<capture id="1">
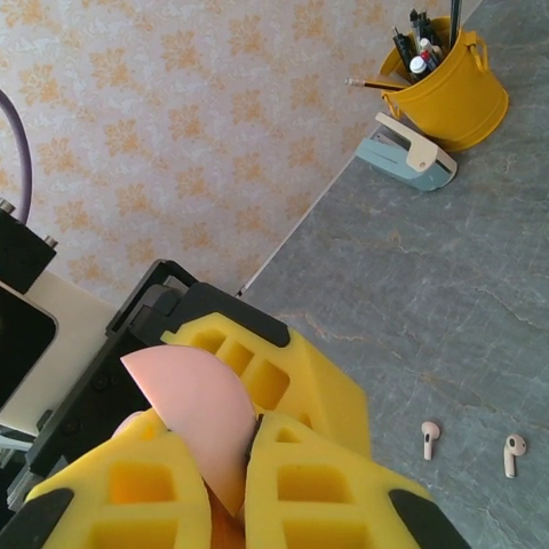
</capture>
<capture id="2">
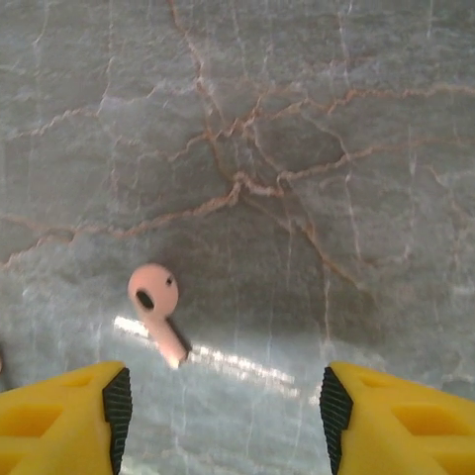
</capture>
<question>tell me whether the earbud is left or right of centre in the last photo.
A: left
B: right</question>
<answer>A</answer>
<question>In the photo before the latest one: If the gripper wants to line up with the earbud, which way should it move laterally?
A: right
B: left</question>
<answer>A</answer>
